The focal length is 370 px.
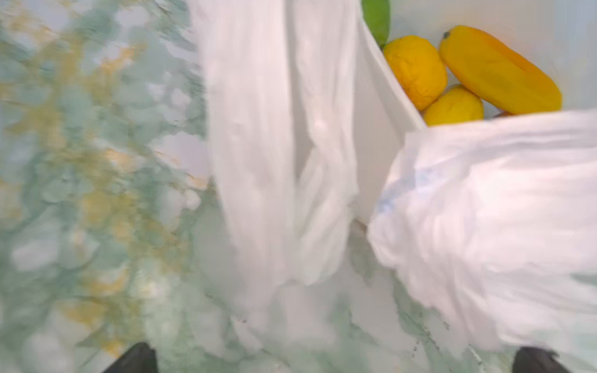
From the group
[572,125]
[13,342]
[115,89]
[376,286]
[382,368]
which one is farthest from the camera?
[115,89]

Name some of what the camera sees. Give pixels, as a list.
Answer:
- fruit [493,69]

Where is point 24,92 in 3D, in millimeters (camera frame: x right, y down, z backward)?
(-191, -64, -275)

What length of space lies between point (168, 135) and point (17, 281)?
11.8cm

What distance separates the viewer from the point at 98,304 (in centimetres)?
21.5

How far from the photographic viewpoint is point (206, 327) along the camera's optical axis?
0.720 feet

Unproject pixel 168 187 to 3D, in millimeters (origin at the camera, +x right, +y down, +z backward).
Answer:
(-86, -1, -260)

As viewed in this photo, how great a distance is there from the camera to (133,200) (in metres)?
0.250

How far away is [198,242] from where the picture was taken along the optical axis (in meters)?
0.245

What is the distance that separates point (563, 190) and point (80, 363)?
0.722ft

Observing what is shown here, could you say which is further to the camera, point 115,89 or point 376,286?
point 115,89

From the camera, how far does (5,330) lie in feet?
0.660

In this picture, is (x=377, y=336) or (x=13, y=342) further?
(x=377, y=336)

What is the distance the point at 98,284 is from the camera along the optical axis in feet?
0.722

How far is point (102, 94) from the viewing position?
0.289 m

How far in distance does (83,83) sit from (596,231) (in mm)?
323

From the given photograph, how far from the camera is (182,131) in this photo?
28.8 centimetres

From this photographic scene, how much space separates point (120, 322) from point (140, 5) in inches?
10.93
